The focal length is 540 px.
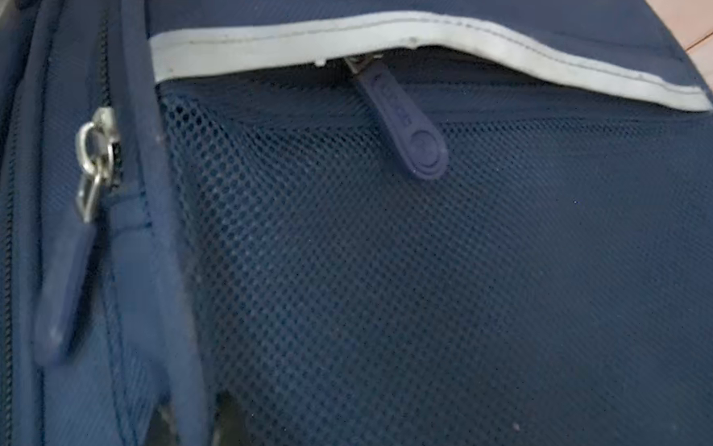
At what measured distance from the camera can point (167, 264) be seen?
0.089 m

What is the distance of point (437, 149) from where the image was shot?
0.152 metres

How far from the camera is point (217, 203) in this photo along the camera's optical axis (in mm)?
105

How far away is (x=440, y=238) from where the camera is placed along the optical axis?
14.9cm

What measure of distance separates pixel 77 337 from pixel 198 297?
0.093ft

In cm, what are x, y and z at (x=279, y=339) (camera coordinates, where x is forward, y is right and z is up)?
(11.1, -1.6, -2.1)

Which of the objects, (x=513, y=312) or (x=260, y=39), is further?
(x=513, y=312)

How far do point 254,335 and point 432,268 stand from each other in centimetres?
5.3

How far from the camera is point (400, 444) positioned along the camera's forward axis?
12.5 centimetres

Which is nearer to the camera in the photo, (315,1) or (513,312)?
(315,1)

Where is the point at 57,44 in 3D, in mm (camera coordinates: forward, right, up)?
(115, -72, 40)

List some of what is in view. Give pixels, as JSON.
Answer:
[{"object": "mesh pocket", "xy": [458, 298]}]

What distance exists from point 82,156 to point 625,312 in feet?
0.523

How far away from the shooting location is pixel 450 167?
0.520ft

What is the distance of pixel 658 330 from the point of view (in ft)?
0.646

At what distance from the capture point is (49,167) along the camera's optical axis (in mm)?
108

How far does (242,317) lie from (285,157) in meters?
0.034
